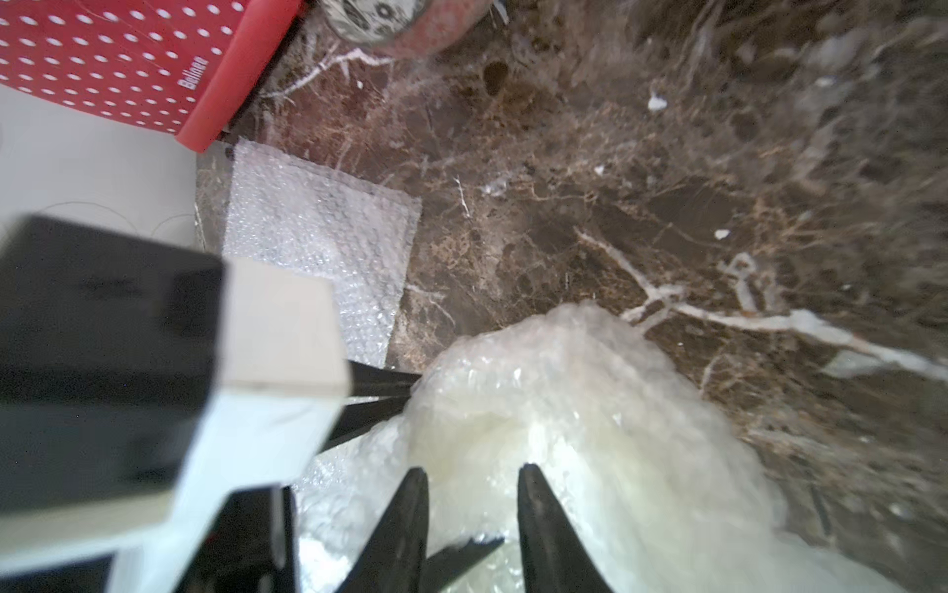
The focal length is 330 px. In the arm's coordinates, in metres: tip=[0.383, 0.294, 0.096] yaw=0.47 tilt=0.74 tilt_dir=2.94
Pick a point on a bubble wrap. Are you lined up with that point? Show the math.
Bubble wrap: at (314, 221)
Where the gripper would land if lowered straight down: (574, 400)
Offset right in the picture ≈ -0.217 m
Offset up in the picture ≈ 0.102 m
Picture right, in the arm's axes = (cos(yaw), sin(yaw)) = (cos(0.47), sin(0.47)) = (0.892, 0.453)
Picture up, in the arm's axes = (-sin(yaw), cos(yaw)) = (-0.453, 0.892)
Move = offset right × picture right + offset up × picture up = -0.217 × (0.892, 0.453) + 0.102 × (-0.453, 0.892) = (-0.240, -0.007) m
Goal = tip + move = (0.383, 0.294) + (-0.240, -0.007) = (0.143, 0.287) m
Distance to move = √((-0.240)² + (-0.007)²) = 0.240 m
Lined up (within 0.02 m)? 0.240 ≥ 0.02, so no
